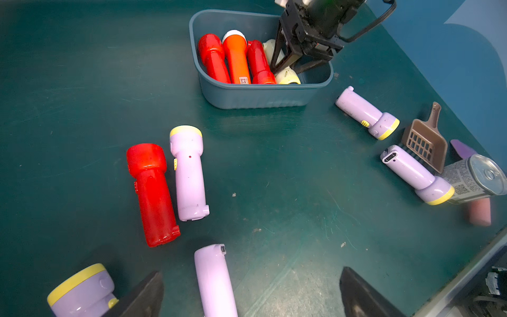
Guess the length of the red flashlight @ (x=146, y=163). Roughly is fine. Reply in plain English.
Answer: Estimated 5 in.
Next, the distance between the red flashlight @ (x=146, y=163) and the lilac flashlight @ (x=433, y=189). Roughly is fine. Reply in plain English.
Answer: Just about 18 in.
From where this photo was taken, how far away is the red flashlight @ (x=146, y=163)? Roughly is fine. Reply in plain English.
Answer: Roughly 8 in.
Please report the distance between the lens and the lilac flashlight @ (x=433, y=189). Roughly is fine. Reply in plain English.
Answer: The depth is 12 in.
